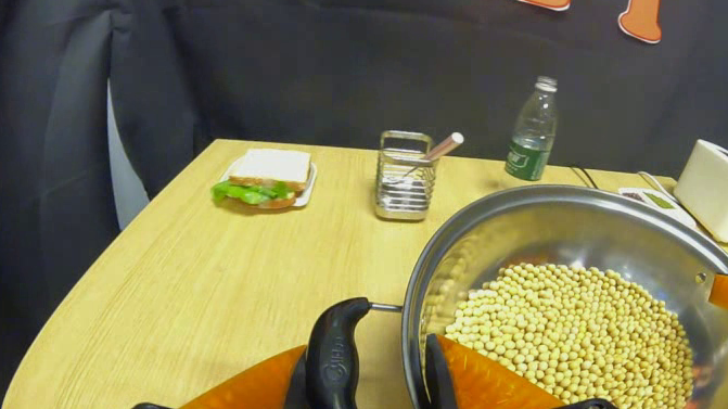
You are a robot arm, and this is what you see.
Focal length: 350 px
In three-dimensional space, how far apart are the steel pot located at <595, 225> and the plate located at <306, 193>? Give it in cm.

37.6 cm

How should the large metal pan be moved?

Hold it firmly and keep it level so nothing spills.

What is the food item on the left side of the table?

It is a sandwich with green lettuce on a small white plate.

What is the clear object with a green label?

It is a plastic bottle.

